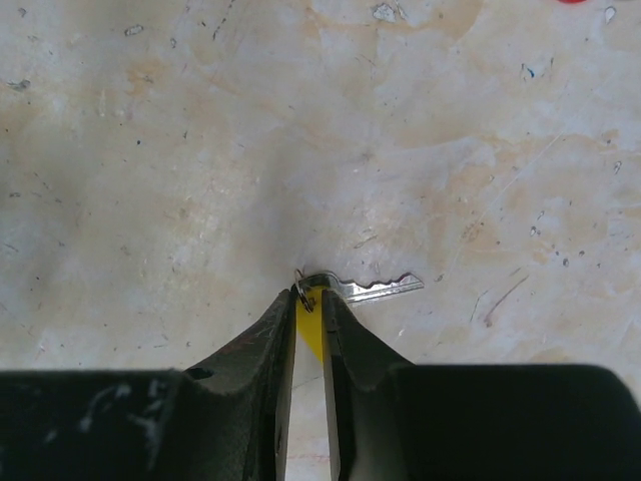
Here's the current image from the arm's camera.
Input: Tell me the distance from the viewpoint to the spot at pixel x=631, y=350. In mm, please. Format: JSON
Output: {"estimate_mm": 175}
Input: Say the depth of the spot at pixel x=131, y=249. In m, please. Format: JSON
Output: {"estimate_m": 0.146}
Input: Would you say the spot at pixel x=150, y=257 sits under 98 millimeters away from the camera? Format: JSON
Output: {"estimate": false}
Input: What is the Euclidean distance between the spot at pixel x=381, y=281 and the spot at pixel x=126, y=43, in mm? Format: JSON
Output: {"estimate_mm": 125}
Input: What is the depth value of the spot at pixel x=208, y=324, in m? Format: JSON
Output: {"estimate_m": 0.155}
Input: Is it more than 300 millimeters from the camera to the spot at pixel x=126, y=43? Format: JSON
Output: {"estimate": false}
